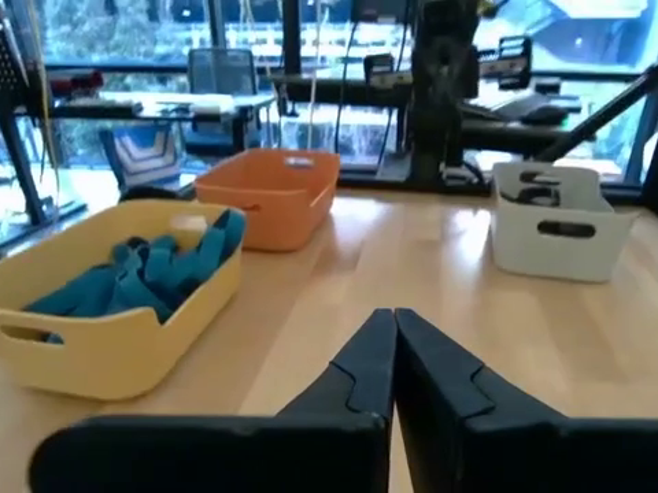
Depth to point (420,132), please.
69.5cm
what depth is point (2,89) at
212.1cm
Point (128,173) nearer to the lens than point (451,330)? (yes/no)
no
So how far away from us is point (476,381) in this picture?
6.6cm
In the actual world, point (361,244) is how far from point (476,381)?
49.0cm
